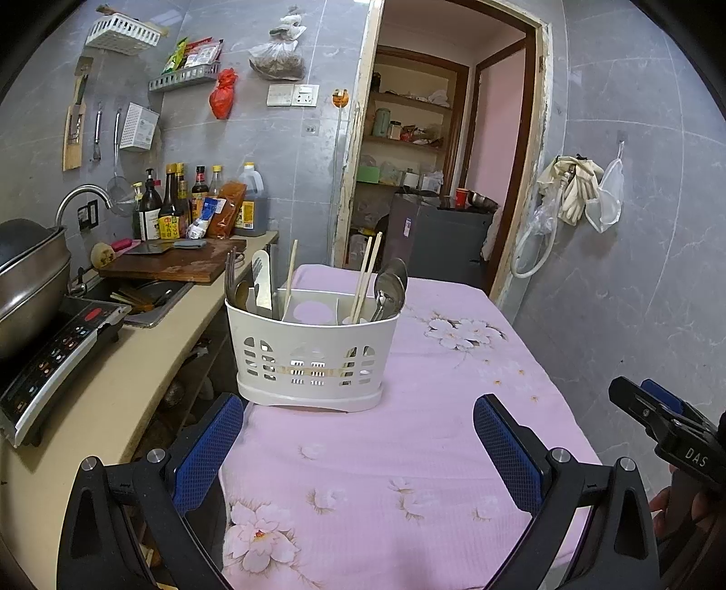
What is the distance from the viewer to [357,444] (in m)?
0.289

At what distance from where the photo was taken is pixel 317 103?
0.724 metres

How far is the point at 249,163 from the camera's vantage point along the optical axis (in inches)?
30.33

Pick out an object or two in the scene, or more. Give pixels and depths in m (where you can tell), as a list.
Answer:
- spatula (262, 283): 0.312 m
- fork (230, 277): 0.262 m
- pink cloth (408, 454): 0.281 m
- counter (113, 386)
- white caddy (313, 349): 0.278 m

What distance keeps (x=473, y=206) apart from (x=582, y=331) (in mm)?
958

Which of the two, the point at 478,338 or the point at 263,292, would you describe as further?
the point at 478,338

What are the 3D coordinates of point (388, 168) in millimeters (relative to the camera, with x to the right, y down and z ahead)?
(240, -1188, 2021)

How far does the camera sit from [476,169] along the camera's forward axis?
5.373ft

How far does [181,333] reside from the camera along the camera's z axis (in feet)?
1.276

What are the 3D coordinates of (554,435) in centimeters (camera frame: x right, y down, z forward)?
(28.4, 17.4, 30.7)

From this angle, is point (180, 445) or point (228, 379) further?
point (228, 379)

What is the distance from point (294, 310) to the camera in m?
0.333

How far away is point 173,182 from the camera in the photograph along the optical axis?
66.5cm

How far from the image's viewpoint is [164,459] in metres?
0.060

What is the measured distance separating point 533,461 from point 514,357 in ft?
1.559

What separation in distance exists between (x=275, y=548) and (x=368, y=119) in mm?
2371

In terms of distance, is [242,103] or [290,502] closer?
[290,502]

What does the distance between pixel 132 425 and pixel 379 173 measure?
222.0cm
